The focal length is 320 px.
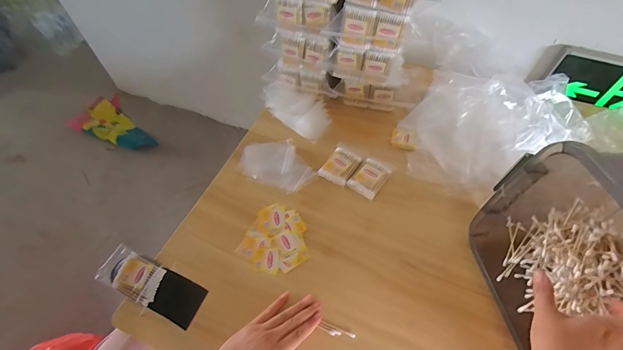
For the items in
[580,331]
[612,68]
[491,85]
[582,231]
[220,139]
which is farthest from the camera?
[220,139]

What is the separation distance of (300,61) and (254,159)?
233mm

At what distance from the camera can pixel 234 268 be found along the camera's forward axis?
0.53m

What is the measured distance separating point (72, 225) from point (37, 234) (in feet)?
0.33

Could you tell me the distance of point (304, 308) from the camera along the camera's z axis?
47.4cm

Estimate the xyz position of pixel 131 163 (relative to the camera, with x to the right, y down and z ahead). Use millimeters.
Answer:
(-745, -48, 1301)

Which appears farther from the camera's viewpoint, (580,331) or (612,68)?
(612,68)

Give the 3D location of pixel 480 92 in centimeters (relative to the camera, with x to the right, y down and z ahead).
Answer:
(29.3, -14.3, 54.5)

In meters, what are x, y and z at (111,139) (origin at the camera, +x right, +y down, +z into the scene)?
(-0.848, -0.152, 1.334)

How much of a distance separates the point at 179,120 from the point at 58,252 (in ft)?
2.07

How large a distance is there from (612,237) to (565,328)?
17.1 cm

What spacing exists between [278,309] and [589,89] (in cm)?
76.2

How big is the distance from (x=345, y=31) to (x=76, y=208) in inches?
43.67

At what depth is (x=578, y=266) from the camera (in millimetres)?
416

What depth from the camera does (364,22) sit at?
21.70 inches

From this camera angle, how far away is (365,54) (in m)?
0.60

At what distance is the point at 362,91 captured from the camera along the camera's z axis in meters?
0.67

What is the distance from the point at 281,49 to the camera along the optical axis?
0.66 meters

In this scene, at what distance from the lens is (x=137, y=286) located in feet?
1.68

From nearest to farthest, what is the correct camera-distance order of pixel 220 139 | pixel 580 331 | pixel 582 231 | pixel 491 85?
pixel 580 331
pixel 582 231
pixel 491 85
pixel 220 139

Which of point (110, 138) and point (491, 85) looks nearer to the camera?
point (491, 85)

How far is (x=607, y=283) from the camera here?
41.1 cm
